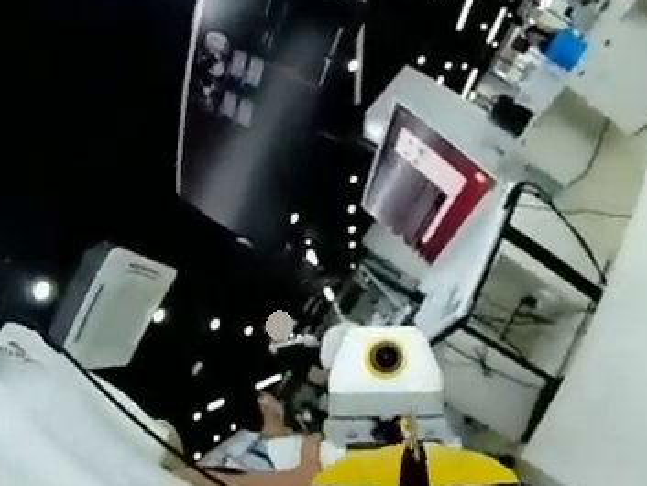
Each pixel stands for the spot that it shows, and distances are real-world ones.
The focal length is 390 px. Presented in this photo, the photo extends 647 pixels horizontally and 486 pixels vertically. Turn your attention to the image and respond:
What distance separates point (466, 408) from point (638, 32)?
259.0 centimetres

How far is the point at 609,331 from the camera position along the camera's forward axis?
362 mm

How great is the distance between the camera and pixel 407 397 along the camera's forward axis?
0.235 metres

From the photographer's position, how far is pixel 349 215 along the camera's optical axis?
538.8cm

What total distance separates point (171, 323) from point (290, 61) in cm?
397.3

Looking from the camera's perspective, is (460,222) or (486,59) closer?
(460,222)

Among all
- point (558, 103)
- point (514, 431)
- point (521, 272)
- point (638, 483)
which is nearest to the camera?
point (638, 483)

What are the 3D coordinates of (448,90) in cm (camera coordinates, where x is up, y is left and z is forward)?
(192.6, -145.2, 439.1)

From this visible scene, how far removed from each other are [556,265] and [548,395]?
3.820ft

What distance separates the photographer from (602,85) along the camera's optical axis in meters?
2.093

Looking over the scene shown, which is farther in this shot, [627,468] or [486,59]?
[486,59]

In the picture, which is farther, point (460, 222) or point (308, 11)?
point (460, 222)

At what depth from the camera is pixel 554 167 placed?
10.283ft

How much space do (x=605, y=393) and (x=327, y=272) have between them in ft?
15.704

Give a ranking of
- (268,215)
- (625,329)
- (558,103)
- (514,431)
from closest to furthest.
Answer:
(625,329)
(268,215)
(514,431)
(558,103)

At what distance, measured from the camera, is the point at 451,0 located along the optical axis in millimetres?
4379

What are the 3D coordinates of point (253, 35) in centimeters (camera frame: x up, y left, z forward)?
(37.2, 14.4, 62.9)

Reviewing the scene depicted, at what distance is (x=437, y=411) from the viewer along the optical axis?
0.230 m

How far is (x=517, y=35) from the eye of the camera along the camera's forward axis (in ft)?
13.836

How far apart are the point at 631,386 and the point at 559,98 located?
3.665 meters

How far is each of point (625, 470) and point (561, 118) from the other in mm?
3681

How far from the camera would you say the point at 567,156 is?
301.4 centimetres

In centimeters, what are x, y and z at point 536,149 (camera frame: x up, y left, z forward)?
(91.8, -191.7, 314.1)
